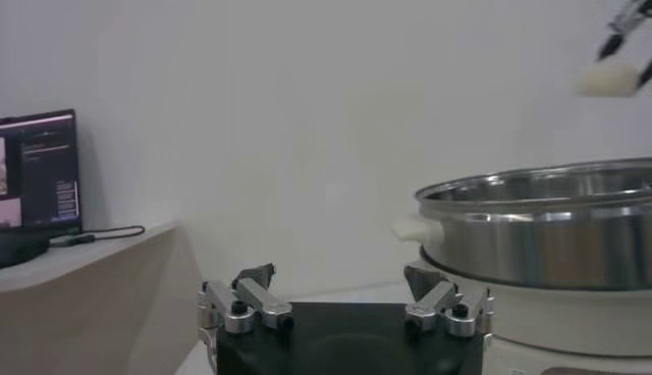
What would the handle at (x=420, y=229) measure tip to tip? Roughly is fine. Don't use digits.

six centimetres

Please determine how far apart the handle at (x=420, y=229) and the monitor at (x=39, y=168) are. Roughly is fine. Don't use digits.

seventy-seven centimetres

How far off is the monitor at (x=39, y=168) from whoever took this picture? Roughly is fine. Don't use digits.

sixty-eight centimetres

